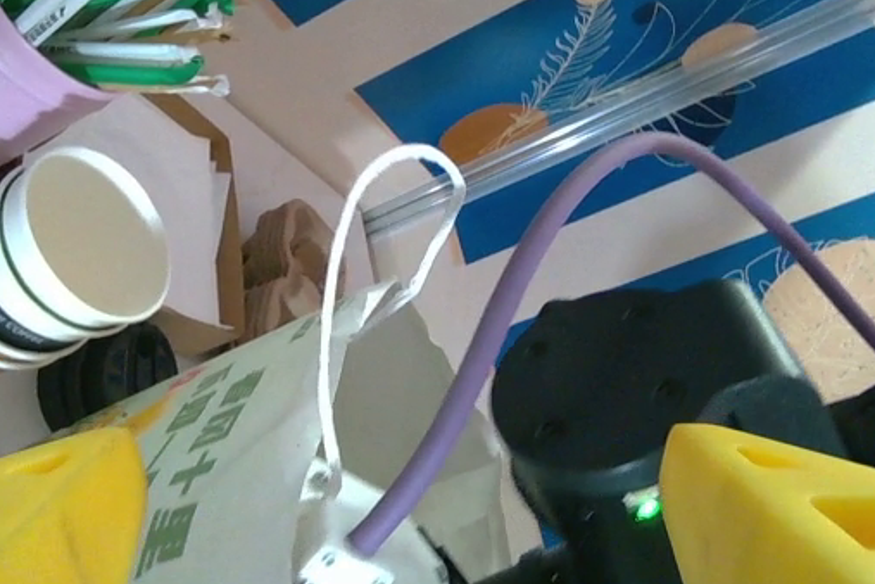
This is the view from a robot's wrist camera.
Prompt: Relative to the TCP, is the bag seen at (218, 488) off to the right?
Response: No

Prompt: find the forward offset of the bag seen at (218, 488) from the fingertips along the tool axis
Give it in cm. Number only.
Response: 8.2

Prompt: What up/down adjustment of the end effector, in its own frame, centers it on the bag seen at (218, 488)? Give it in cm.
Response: down by 9.7

